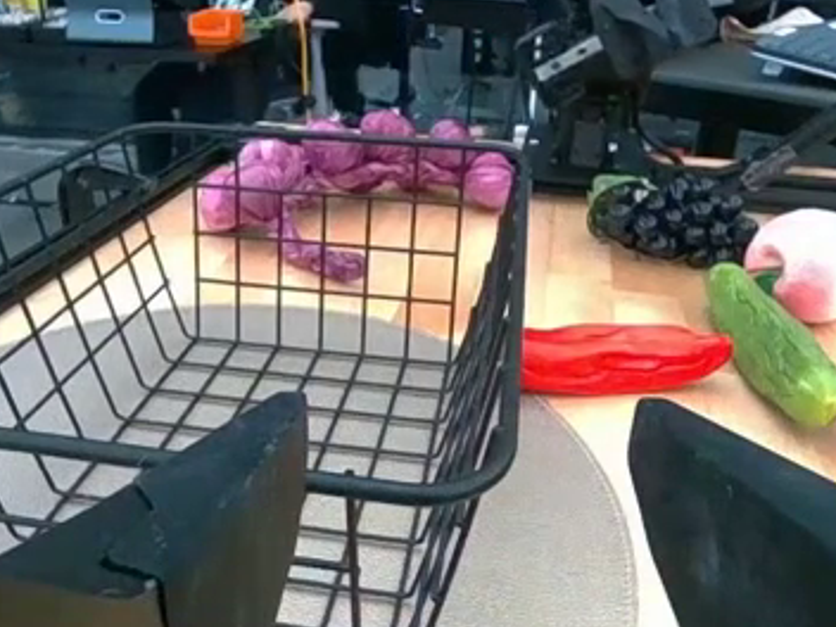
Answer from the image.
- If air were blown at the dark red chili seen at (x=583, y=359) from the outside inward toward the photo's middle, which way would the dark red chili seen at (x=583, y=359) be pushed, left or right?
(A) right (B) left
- B
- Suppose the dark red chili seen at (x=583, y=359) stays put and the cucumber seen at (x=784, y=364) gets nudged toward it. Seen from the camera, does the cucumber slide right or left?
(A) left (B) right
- A
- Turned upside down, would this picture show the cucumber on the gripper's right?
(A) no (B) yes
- A
